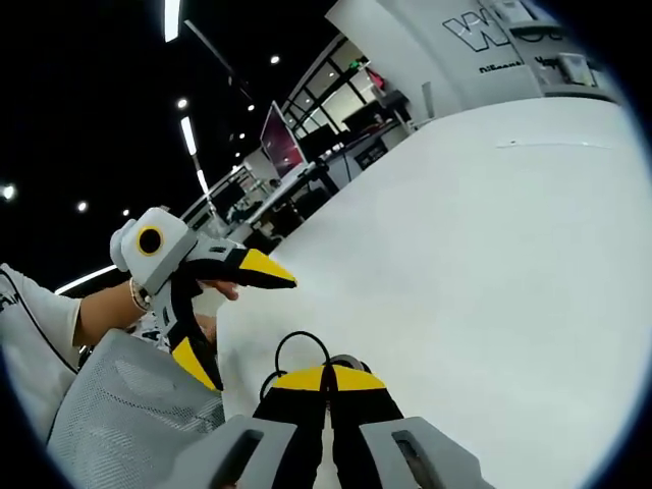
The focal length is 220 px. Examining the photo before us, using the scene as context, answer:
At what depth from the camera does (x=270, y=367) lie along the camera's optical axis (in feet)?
0.68

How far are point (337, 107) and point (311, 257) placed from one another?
3.42m

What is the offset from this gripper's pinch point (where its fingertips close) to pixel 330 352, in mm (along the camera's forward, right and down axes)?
(51, -3, 23)

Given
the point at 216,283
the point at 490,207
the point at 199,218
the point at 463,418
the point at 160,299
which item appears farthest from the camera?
the point at 199,218

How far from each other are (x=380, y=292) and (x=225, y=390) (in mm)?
227

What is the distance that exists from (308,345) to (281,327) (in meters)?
0.07

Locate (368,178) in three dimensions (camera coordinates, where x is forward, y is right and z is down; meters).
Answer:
(0.532, 0.102, -0.203)

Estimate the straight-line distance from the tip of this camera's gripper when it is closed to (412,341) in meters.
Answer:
0.06

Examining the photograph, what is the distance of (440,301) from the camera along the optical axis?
0.481 feet

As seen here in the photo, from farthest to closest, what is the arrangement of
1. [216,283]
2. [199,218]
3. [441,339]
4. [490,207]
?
[199,218]
[216,283]
[490,207]
[441,339]

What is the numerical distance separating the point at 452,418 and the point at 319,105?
3885 mm

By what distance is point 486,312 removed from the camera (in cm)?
11.3

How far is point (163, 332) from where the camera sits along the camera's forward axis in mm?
129

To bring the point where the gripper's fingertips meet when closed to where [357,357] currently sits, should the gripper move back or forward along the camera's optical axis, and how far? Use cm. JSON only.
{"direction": "forward", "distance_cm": 3.1}

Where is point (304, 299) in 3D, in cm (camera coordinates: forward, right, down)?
(27.5, -3.2, 5.5)

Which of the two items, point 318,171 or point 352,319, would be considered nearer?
point 352,319

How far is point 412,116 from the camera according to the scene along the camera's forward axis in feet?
5.32

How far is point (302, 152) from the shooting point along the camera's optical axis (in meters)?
0.54

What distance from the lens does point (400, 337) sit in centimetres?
14.6

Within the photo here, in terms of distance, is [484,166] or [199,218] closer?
[484,166]

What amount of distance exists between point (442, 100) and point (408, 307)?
74.62 inches

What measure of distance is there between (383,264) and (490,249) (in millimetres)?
114

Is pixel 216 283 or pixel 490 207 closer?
pixel 490 207

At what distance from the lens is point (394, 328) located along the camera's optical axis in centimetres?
15.6

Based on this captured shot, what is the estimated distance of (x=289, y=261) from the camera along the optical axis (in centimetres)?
41.6

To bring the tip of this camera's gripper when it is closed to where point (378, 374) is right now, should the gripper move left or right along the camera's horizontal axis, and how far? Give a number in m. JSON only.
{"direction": "right", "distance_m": 0.031}

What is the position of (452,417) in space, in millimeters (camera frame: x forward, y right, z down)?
(79, 67, 87)
